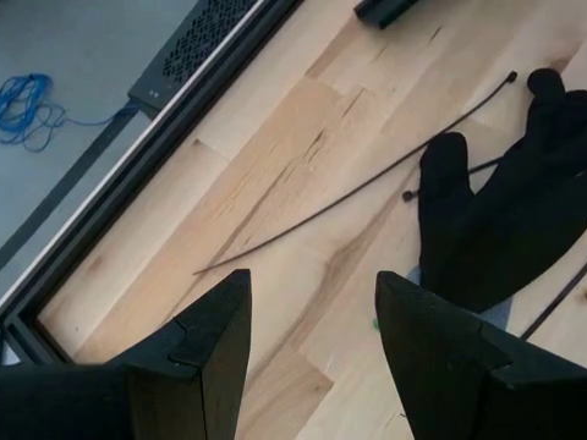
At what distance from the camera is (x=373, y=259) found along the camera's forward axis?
29.1cm

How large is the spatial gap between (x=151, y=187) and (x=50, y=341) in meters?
0.150

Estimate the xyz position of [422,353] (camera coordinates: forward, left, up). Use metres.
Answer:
(0.079, -0.026, -0.027)

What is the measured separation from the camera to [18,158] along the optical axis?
1520 millimetres

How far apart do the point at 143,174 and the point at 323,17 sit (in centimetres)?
21.8

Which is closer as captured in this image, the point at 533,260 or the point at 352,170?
the point at 533,260

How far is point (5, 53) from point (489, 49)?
2101 mm

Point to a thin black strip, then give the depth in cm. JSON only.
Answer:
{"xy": [356, 190], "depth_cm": 31.0}

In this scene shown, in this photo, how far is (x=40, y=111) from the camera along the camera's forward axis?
157.1 centimetres

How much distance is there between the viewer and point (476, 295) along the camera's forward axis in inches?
9.94

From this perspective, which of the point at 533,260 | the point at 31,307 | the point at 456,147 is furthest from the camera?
the point at 31,307

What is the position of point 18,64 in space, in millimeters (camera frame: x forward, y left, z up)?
(1687, 1200, 682)

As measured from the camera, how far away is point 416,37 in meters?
0.343

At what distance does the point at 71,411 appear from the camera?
0.113ft

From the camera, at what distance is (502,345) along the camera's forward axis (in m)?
0.067

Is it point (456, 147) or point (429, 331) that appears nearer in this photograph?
point (429, 331)

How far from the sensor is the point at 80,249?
1.095 feet

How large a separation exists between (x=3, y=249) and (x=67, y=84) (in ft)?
2.296
